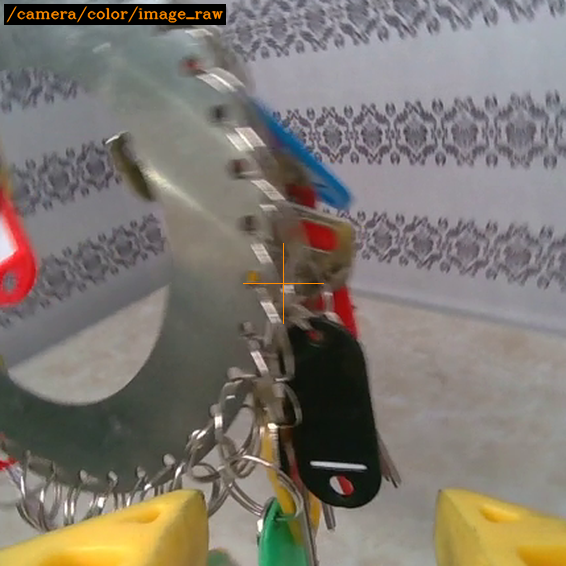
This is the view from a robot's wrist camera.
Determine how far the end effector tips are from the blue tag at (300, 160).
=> The gap from the gripper tips to the blue tag at (300, 160) is around 76 mm.
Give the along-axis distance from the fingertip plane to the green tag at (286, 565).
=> In the gripper's forward direction, the gap from the tips to the green tag at (286, 565) measures 24 mm.
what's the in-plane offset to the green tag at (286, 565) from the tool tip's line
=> The gripper is lined up with the green tag at (286, 565) once it moves 9 mm left and 44 mm down.
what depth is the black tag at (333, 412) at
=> The black tag at (333, 412) appears at a camera distance of 118 mm.
